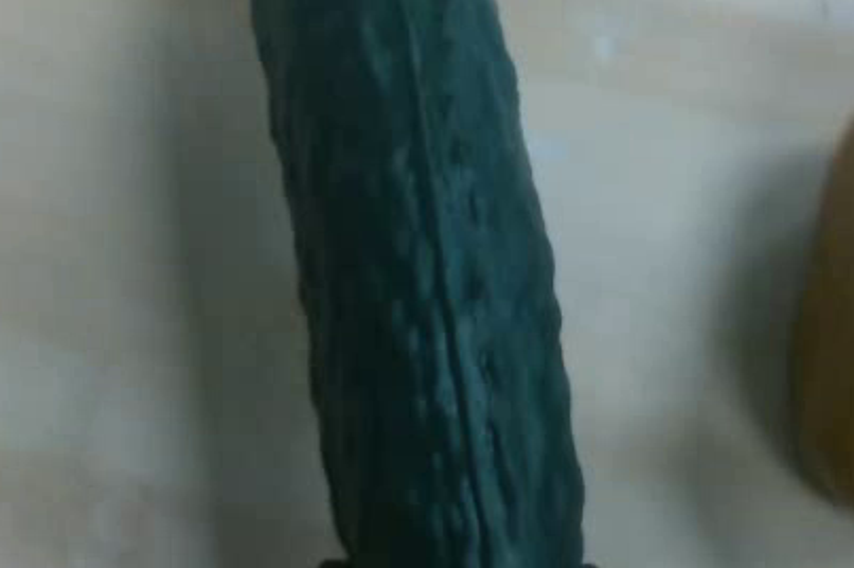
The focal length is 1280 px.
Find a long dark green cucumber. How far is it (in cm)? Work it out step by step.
Location: (390, 73)
Edge pixels: (311, 369), (558, 329)
Apparent span = √((558 − 311)² + (369 − 329)²) = 250 px
Real span ≈ 3.1 cm
Distance = focal length × real span ÷ apparent span = 1280 × 3.1 ÷ 250 = 15.9 cm
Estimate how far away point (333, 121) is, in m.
0.161
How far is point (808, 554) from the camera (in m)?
0.227
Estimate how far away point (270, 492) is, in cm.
23.1
